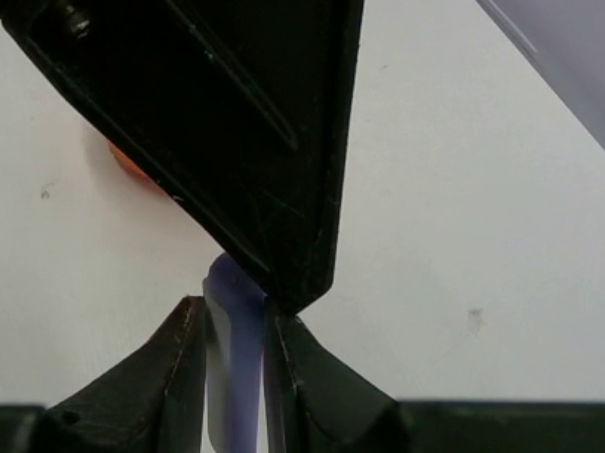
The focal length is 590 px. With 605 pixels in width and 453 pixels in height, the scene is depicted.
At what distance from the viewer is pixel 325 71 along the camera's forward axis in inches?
4.43

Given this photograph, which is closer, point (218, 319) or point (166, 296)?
point (218, 319)

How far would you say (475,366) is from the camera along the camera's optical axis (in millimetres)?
454

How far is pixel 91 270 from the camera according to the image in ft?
1.358

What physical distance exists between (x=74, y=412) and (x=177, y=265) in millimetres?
370

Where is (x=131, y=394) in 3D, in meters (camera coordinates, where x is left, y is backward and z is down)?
(0.024, -0.081, 0.024)

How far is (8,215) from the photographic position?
42.1cm

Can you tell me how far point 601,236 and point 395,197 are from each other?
7.86 inches

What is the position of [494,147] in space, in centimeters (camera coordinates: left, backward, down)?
(-19.0, -60.8, -7.9)

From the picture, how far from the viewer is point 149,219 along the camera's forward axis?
0.453m

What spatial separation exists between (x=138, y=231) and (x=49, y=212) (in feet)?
0.231

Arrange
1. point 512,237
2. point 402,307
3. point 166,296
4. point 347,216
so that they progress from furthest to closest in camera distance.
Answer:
point 512,237 > point 347,216 > point 402,307 > point 166,296

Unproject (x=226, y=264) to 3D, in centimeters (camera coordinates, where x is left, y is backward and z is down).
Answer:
(1.9, -14.6, 1.0)

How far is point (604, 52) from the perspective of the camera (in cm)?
68.6

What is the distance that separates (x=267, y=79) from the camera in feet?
0.363

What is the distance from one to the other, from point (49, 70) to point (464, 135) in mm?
552

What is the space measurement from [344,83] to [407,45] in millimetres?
597

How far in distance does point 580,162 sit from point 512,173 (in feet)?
0.293

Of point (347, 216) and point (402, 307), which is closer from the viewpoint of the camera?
point (402, 307)

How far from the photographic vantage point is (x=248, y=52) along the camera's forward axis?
108 mm

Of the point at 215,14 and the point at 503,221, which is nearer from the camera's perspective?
the point at 215,14

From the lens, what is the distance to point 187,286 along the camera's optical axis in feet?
1.404

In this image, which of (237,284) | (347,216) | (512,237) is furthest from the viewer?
(512,237)
